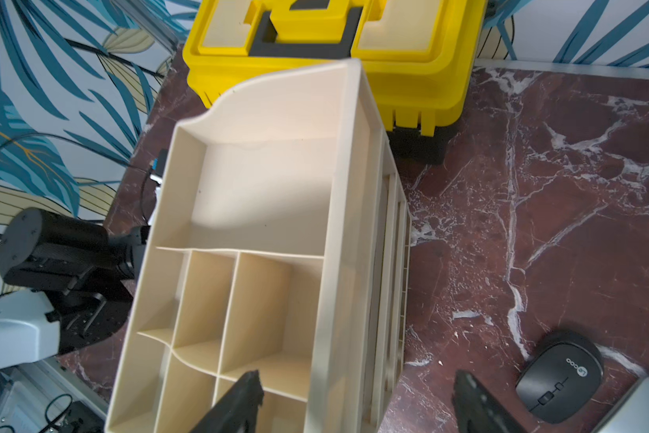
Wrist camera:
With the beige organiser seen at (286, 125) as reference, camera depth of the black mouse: farther.
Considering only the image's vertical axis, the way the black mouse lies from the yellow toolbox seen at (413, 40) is down.
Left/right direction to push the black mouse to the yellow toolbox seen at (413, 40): left.
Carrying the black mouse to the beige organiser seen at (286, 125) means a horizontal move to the left in the frame.
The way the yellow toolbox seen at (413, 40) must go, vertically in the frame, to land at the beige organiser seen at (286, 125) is down.
